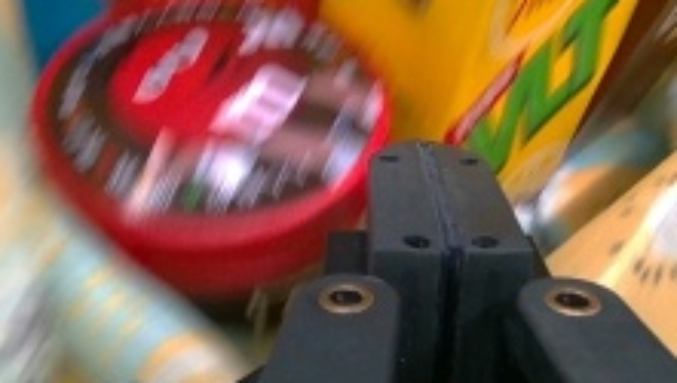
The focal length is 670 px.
Input: what's the gap in depth from point column 277, row 369 to point column 384, row 191
[inches] Answer in JSON.
Output: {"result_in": 1.2}
Input: Work out how far point column 298, row 372 is from the camera's viewpoint. [inches] Answer in JSON.
Output: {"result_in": 2.5}
Input: Which has more distance from the camera: point column 390, row 163 or point column 497, row 212? Answer in JSON.
Output: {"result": "point column 390, row 163"}
Input: From the camera, how far is point column 470, row 246? [inches] Answer in JSON.
Output: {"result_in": 3.2}
Input: Distance of point column 387, row 286 from the lens? [inches] Answer in JSON.
Output: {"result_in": 3.0}
